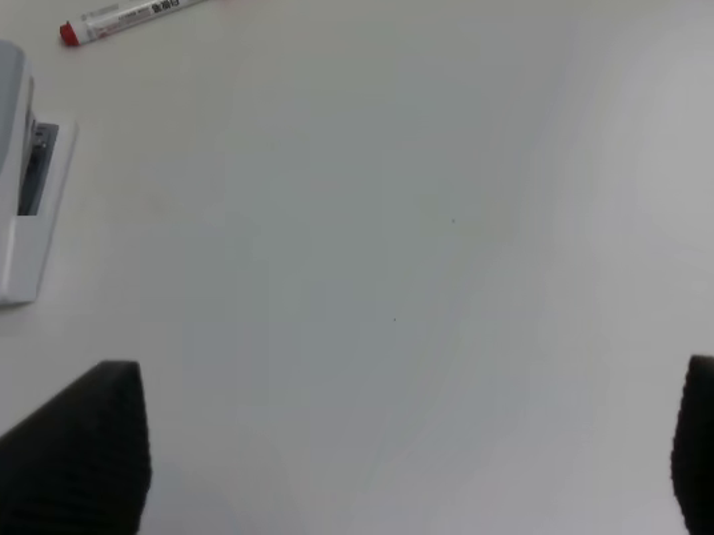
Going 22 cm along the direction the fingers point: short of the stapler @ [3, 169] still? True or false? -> True
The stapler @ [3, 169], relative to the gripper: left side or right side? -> Left
